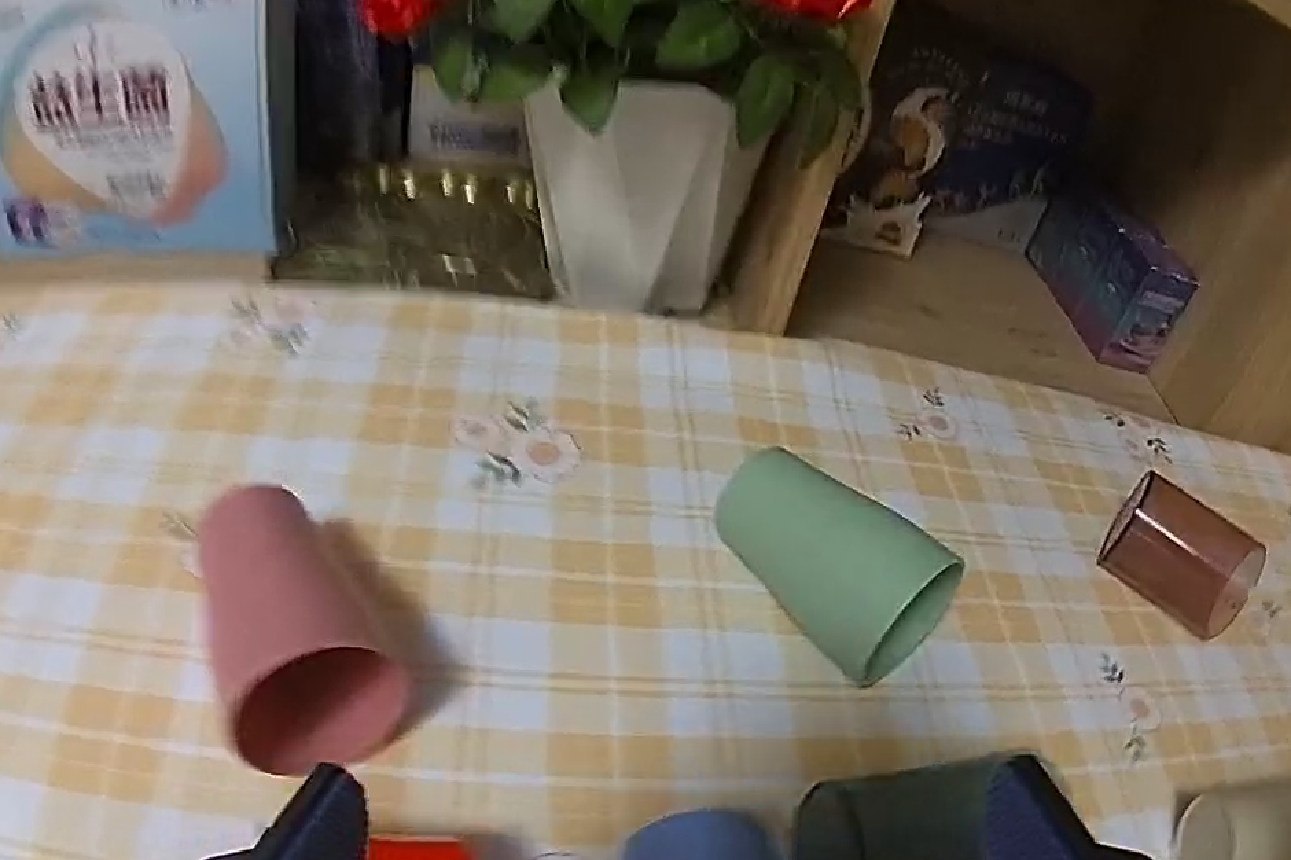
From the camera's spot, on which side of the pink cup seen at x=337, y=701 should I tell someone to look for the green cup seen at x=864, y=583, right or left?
right

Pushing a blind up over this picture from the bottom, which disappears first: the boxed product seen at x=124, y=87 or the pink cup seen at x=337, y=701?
the pink cup

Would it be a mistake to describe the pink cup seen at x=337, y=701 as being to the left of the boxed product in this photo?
yes

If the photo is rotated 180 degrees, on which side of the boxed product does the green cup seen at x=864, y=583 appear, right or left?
left

